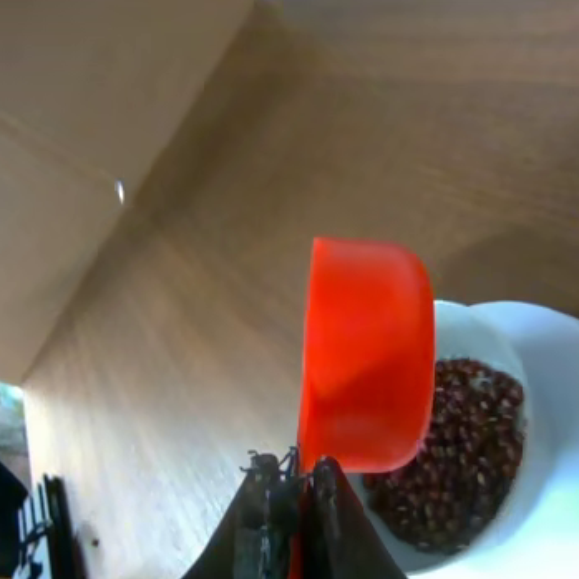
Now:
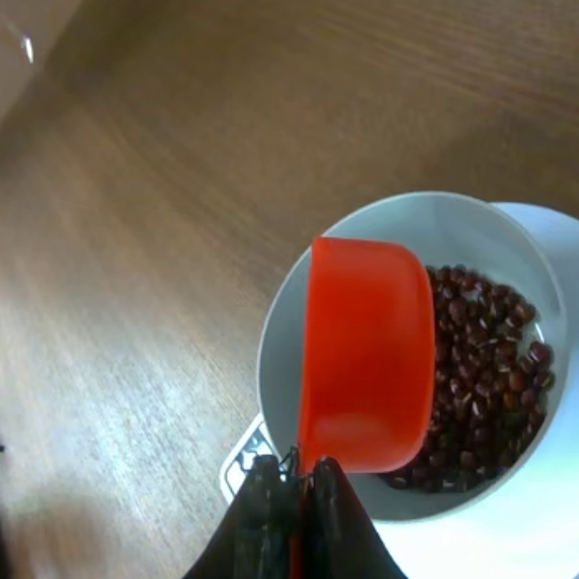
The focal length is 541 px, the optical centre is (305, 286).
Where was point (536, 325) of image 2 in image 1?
[525, 404]
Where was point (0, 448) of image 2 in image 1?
[95, 542]
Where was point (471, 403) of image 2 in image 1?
[478, 474]
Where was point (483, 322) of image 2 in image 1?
[485, 404]
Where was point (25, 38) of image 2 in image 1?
[118, 182]
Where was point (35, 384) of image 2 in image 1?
[126, 481]
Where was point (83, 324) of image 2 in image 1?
[166, 425]
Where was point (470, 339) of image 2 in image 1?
[474, 419]
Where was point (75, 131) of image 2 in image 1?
[158, 257]
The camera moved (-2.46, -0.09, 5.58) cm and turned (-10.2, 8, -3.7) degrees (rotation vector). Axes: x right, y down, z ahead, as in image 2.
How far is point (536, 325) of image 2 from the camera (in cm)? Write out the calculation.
Match in image 1: (525, 404)
Lens distortion: small
With the camera's turn undone = (525, 404) rotated by (10.2, -8, 3.7) degrees = (433, 313)
Parallax in x = 433 − 536 = -103 px
Pixels from centre = 433 − 305 = 128 px
Depth = (focal length × move right − pixels from centre × move ahead) / parallax = (541 × (-2.46) − 128 × 5.58) / (-103) = (-1330.86 − 714.24) / (-103) = -2045.1 / (-103) = 19.9 cm
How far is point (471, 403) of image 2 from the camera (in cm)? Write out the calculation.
Match in image 1: (478, 474)
Lens distortion: small
With the camera's turn undone = (478, 474) rotated by (10.2, -8, 3.7) degrees = (384, 375)
Parallax in x = 384 − 471 = -87 px
Pixels from centre = 384 − 305 = 79 px
Depth = (focal length × move right − pixels from centre × move ahead) / parallax = (541 × (-2.46) − 79 × 5.58) / (-87) = (-1330.86 − 440.82) / (-87) = -1771.68 / (-87) = 20.4 cm
